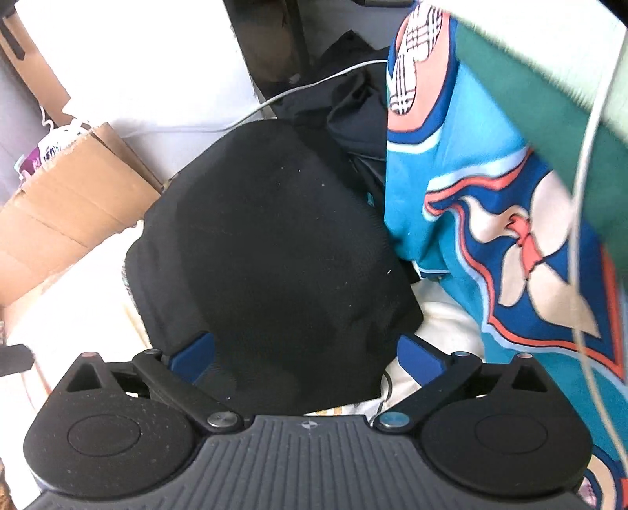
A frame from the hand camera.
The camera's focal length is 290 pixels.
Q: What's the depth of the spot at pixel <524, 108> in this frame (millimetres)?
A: The spot at pixel <524, 108> sits about 82 mm away.
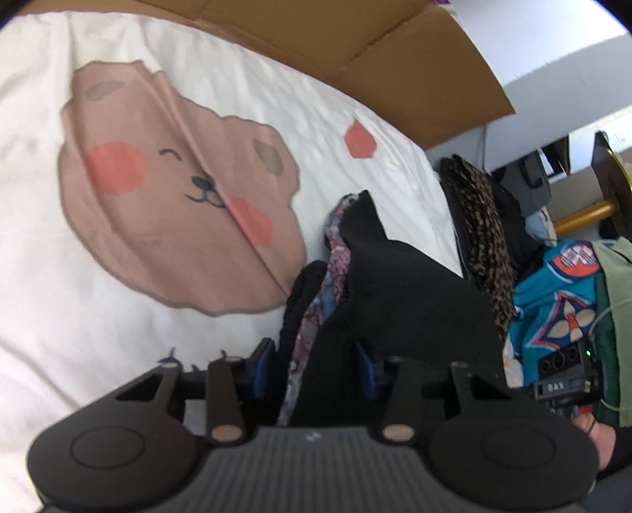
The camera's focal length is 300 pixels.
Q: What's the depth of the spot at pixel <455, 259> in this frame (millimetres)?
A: The spot at pixel <455, 259> sits about 401 mm away.
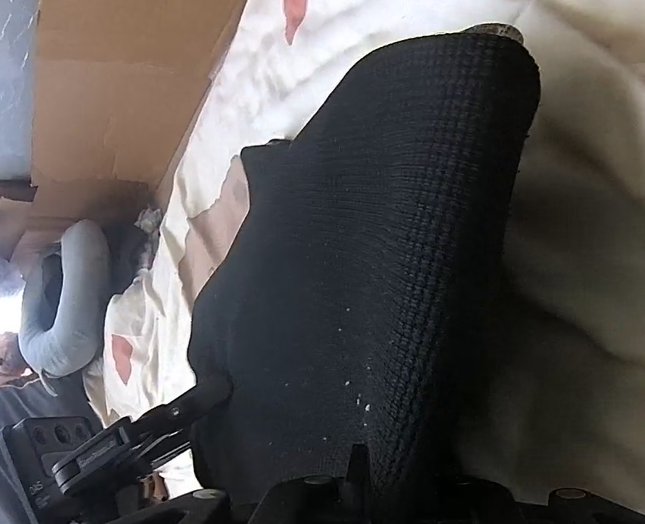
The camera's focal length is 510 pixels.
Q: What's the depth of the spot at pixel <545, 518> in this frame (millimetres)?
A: The spot at pixel <545, 518> sits about 72 mm away.
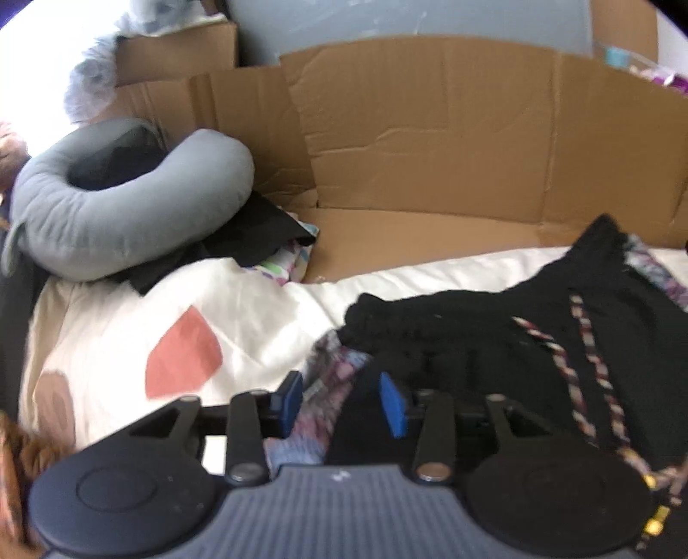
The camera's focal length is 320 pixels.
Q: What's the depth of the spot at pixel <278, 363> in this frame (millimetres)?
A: The spot at pixel <278, 363> sits about 234 mm away.
